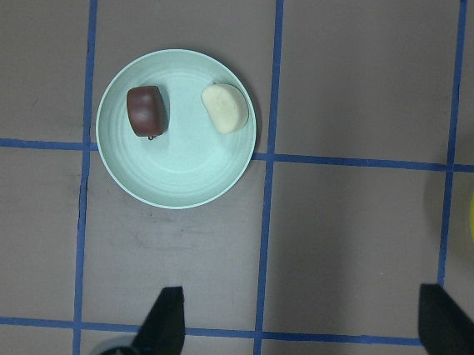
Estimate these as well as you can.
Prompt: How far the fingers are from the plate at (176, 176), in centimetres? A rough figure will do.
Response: 37 cm

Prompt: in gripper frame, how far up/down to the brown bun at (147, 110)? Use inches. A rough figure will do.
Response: up by 3 in

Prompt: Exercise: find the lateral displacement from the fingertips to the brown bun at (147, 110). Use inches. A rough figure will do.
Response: left by 6 in

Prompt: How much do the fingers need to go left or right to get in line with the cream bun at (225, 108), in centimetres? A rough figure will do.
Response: left by 7 cm

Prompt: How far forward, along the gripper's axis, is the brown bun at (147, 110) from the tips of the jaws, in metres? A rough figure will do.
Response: 0.32 m

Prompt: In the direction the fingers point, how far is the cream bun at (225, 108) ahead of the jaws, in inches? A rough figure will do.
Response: 12 in

